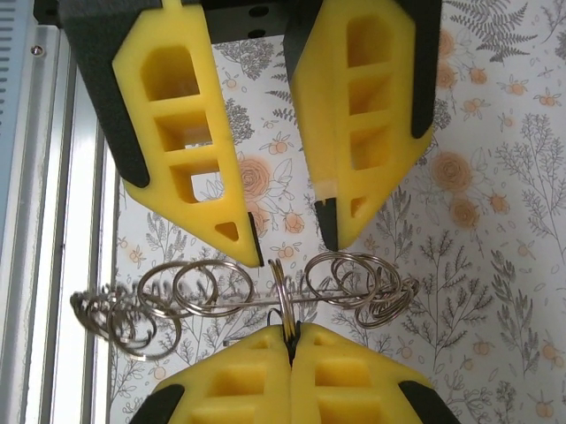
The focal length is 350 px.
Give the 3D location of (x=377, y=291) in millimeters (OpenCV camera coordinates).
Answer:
(79, 68, 297)

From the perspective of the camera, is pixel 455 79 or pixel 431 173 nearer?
pixel 431 173

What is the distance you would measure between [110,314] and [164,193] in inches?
9.53

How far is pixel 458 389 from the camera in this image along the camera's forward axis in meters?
0.286

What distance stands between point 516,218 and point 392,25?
0.324 metres

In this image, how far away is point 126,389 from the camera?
0.870 ft

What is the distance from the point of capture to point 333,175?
88mm

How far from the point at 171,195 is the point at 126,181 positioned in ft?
0.033

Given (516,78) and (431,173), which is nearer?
(431,173)

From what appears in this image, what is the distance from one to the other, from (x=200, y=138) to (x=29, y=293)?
10.83 inches

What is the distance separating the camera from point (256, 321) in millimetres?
285

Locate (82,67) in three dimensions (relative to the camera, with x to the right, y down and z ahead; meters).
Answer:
(-0.040, -0.028, 0.067)

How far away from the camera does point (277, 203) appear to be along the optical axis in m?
0.310

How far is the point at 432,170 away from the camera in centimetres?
33.1

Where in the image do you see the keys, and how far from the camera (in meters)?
(212, 287), 0.287 meters

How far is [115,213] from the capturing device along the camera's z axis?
0.297m

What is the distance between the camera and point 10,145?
302 millimetres

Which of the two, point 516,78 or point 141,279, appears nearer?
point 141,279
